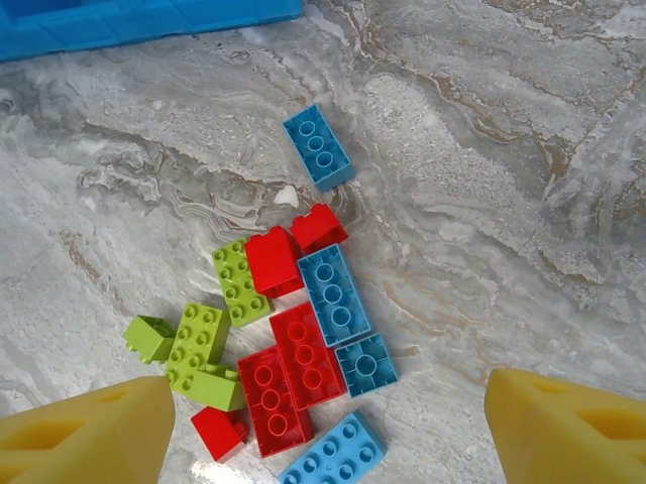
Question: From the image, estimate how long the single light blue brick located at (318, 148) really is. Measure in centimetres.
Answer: Roughly 6.7 centimetres.

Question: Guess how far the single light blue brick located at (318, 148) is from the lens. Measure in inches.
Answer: Roughly 12.2 inches.

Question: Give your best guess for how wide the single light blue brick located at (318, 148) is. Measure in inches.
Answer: Roughly 1.2 inches.

